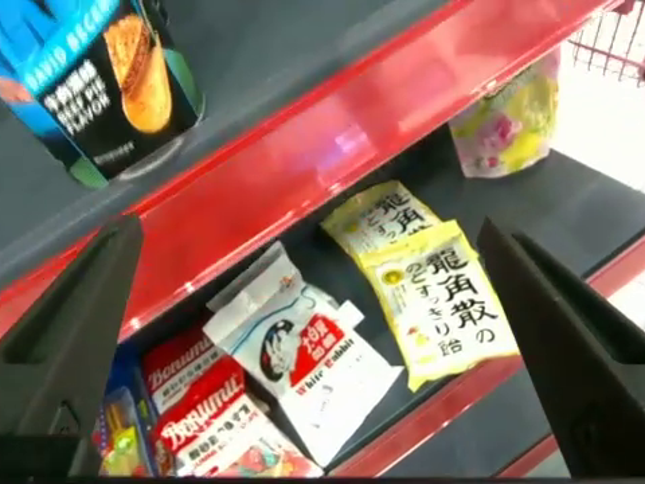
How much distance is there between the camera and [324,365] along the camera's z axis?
51.5 cm

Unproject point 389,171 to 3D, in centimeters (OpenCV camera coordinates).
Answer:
(10.0, -10.7, 69.6)

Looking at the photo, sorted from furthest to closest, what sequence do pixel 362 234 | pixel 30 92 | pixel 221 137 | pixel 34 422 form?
pixel 362 234, pixel 221 137, pixel 30 92, pixel 34 422

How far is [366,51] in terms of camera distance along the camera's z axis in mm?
176

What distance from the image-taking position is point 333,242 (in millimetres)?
657

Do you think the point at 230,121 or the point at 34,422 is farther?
the point at 230,121

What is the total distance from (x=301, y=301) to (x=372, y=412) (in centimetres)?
15.2

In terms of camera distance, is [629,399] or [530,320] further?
[530,320]

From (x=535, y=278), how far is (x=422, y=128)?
0.331ft

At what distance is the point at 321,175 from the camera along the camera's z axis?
7.04 inches

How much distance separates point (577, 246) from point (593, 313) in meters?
0.536

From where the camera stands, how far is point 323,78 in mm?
173

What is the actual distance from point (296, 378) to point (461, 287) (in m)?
0.222

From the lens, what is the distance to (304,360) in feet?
1.707

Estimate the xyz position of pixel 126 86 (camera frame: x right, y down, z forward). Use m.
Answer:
(-0.065, -0.052, 0.143)

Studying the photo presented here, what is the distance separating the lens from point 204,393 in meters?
0.515

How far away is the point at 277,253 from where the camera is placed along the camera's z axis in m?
0.619

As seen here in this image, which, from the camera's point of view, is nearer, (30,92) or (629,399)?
(629,399)

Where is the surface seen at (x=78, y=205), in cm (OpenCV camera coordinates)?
(-9.1, -1.4, 16.0)

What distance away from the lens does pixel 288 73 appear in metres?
0.173

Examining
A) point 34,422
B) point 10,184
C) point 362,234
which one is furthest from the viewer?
point 362,234

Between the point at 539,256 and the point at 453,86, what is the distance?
10.3 centimetres

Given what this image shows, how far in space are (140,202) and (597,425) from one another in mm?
143
